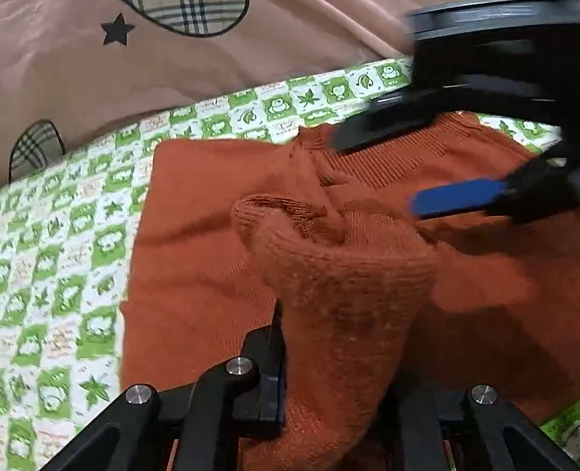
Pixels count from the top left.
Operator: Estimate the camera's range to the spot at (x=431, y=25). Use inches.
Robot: Depth: 3.3 inches.
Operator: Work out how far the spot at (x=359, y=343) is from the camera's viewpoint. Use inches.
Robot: The depth is 2.9 inches.
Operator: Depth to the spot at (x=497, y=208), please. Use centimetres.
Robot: 16.7 centimetres, roughly.
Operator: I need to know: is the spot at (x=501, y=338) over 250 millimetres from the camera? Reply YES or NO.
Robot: NO
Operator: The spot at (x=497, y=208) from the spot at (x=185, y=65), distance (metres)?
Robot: It's about 0.397 metres.
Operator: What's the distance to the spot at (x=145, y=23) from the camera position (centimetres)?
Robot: The spot at (x=145, y=23) sits about 32.8 centimetres away.
